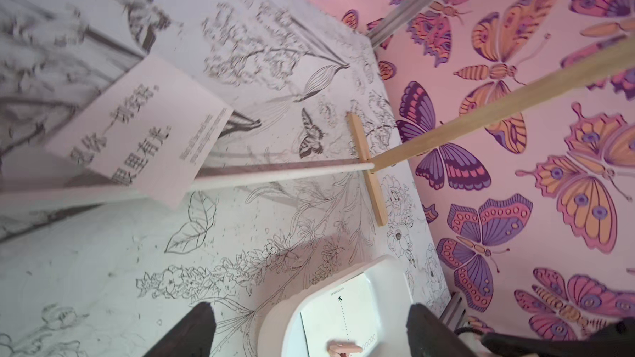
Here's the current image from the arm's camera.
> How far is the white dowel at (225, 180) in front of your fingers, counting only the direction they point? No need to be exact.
18 centimetres.
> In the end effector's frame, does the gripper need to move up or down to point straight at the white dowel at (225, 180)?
Down.
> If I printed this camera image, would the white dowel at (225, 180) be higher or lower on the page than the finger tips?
Higher.
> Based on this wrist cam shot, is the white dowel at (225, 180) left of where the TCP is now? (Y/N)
Y.
